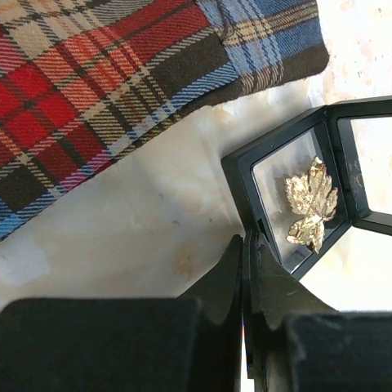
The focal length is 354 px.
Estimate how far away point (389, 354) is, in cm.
3.1
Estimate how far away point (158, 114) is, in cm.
9.3
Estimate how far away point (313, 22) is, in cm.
12.6
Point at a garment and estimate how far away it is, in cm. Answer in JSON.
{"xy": [20, 106], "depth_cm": 8.6}
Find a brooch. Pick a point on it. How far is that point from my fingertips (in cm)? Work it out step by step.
Where the fingertips would meet: pixel (248, 242), depth ≈ 14.9 cm
Brooch: pixel (310, 202), depth ≈ 17.2 cm
Forward = object depth − fingertip depth = 17.2 − 14.9 = 2.3 cm
Right of the fingertips ≈ 3.0 cm
Down from the fingertips ≈ -1.6 cm
Distance = √(forward² + right² + down²) = √(2.3² + 3.0² + (-1.6)²) = 4.1 cm
